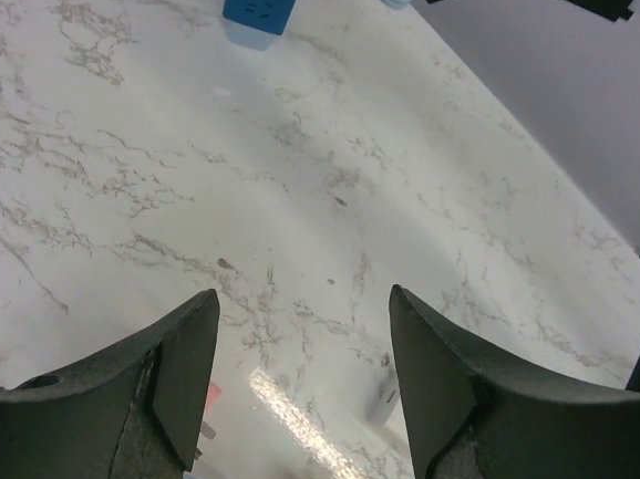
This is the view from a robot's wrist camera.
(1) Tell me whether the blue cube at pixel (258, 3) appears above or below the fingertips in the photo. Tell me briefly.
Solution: In the photo, the blue cube at pixel (258, 3) is above the fingertips.
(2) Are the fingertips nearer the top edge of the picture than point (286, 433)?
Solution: Yes.
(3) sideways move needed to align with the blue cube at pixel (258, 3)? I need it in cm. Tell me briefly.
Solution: Close to 4.2 centimeters to the left.
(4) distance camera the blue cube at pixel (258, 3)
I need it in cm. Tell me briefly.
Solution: Approximately 38.8 centimeters.
